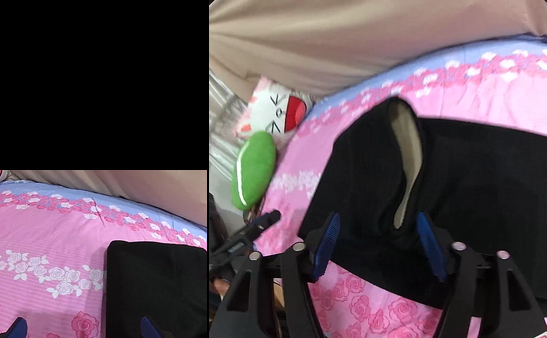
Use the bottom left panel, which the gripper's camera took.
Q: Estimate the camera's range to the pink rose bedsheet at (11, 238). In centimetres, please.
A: About 26.5 cm from the camera.
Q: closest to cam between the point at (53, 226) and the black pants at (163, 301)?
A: The black pants at (163, 301).
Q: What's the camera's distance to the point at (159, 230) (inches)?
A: It's 18.3 in away.
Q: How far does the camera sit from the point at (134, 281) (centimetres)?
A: About 22.4 cm from the camera.
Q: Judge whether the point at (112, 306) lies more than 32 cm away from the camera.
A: No.
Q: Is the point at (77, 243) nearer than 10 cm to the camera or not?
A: No.
